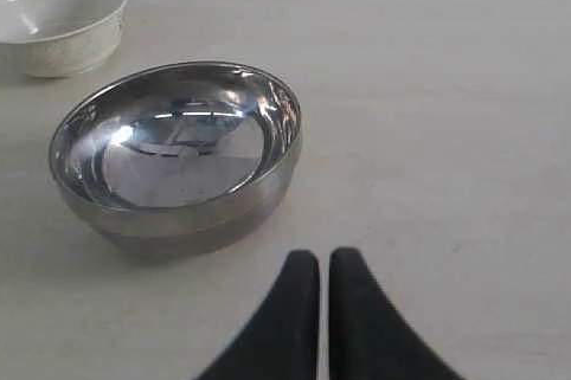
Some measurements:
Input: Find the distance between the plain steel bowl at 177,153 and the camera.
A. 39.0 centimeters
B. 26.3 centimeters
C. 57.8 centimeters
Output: A.
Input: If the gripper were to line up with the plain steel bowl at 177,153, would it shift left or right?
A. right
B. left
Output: B.
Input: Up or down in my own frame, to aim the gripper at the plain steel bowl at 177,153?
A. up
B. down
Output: B.
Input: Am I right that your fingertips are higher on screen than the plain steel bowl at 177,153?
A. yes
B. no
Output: B.
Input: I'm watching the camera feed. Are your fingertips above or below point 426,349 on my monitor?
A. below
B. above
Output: B.
